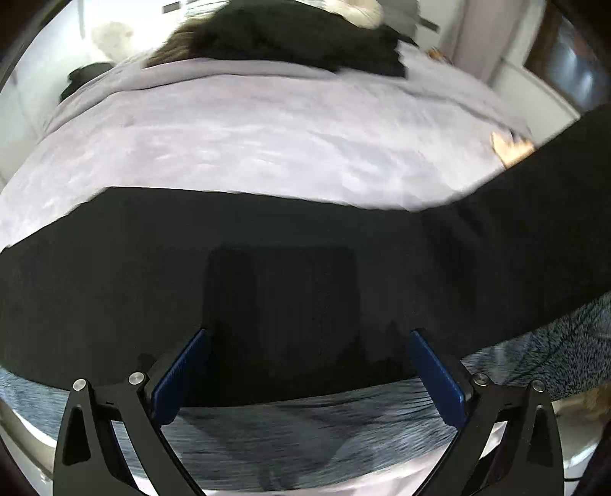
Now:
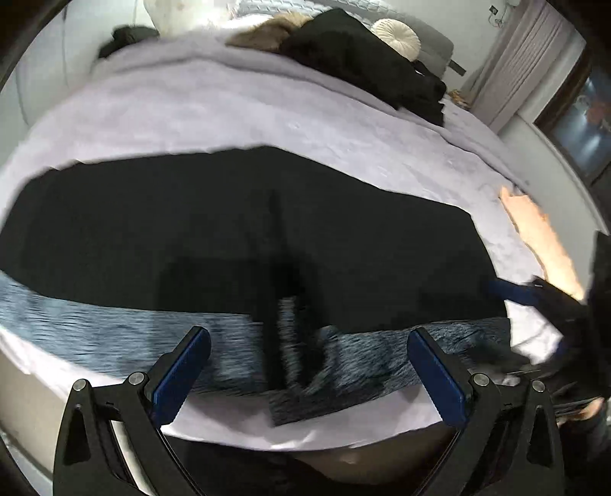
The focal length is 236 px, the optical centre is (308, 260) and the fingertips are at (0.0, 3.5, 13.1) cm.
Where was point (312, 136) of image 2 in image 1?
[177, 147]
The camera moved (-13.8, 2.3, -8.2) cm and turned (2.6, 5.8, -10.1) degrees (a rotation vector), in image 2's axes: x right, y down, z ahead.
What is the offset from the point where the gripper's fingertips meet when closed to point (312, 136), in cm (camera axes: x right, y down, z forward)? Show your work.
Match in image 1: (177, 147)
Lens distortion: too large to triangulate
Estimated depth ≈ 27.1 cm
Right of the camera ≈ 0.5 cm
Down from the camera ≈ -15.7 cm
Offset = (right, down, depth) - fingertips = (0.5, -15.7, 27.1) - (0.0, 3.5, 13.1) = (0.5, -19.2, 14.0) cm
If I closed now, would that point be between the fingertips? no
